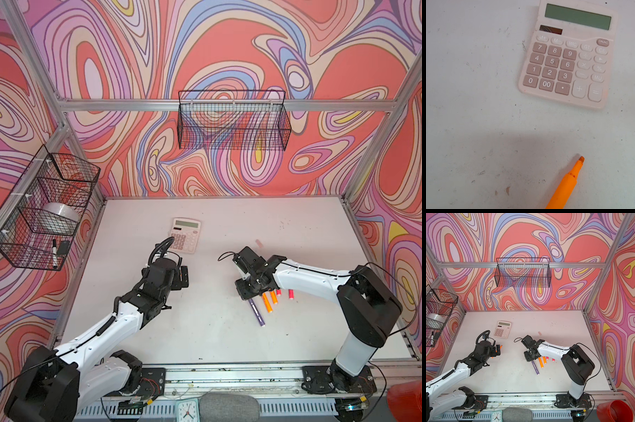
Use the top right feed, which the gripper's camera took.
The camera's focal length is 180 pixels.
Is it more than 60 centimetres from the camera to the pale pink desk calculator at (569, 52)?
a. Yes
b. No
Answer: b
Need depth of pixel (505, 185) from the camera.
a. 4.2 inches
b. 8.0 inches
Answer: b
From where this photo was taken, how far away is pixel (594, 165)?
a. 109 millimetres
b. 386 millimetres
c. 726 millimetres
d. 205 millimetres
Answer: d
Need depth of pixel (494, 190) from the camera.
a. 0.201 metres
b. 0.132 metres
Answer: a
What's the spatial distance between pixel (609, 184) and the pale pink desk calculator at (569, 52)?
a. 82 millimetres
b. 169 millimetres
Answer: b
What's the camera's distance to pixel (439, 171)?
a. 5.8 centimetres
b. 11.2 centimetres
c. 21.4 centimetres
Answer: c
